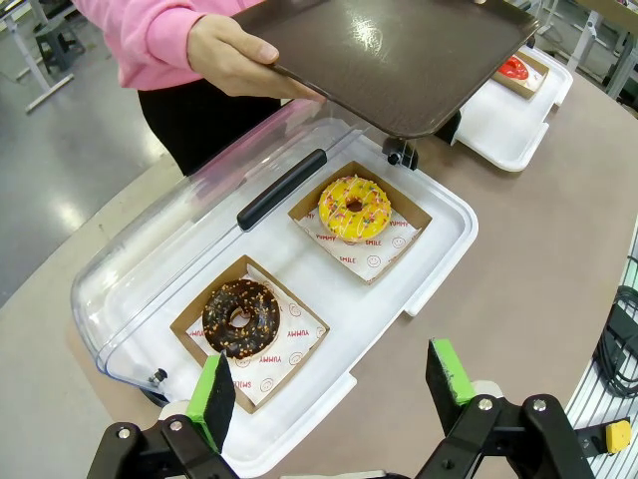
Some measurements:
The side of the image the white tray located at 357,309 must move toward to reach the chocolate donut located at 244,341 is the left.
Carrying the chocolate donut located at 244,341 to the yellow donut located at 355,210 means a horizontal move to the right in the frame.
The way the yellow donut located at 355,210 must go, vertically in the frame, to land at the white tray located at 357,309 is down.
